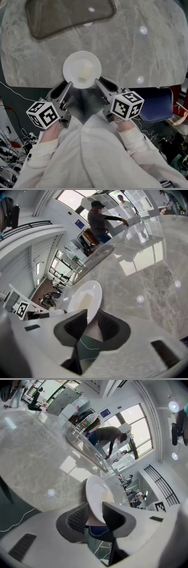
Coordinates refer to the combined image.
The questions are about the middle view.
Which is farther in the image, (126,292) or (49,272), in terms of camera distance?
(49,272)

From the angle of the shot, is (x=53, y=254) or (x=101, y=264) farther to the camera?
(x=53, y=254)

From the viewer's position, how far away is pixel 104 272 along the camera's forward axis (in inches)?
7.63

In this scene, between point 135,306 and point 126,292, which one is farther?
point 126,292

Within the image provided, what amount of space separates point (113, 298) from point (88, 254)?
2.942 m

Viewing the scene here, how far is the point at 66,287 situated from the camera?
0.477m

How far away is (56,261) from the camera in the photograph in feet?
12.215

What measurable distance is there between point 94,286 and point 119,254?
0.165 m

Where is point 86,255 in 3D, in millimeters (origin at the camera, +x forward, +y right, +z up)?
(2656, -387, 1502)

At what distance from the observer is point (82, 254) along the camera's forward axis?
260.3 centimetres

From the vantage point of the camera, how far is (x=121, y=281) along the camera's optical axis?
0.396ft

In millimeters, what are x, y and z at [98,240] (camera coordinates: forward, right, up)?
(2156, 209, 2040)

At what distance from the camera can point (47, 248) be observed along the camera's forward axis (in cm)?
235.2

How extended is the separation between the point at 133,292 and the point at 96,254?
0.414 metres

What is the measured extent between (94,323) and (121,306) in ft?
0.212

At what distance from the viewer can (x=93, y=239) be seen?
2.140 m

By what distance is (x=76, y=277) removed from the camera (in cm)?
40.4
